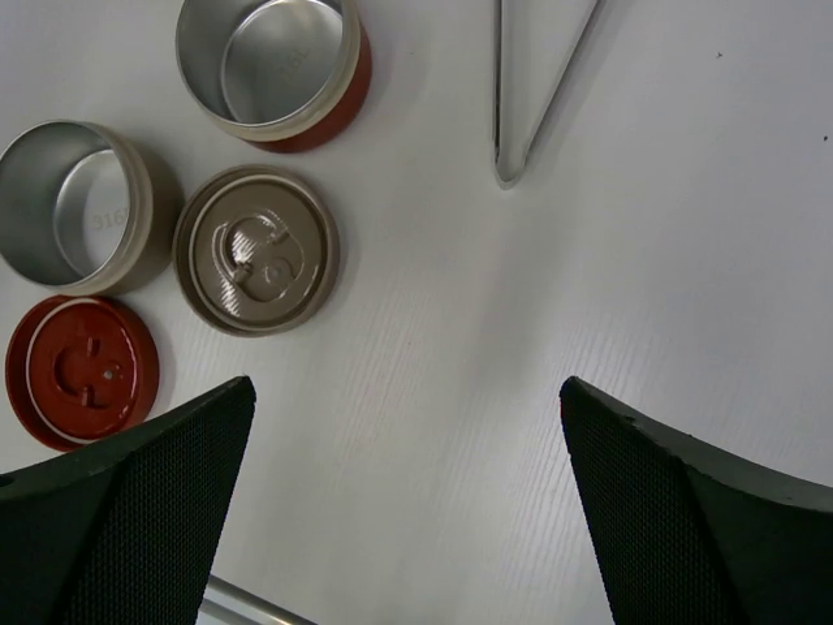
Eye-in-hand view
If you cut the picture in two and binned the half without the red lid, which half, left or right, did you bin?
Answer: Right
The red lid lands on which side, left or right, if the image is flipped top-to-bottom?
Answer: Left
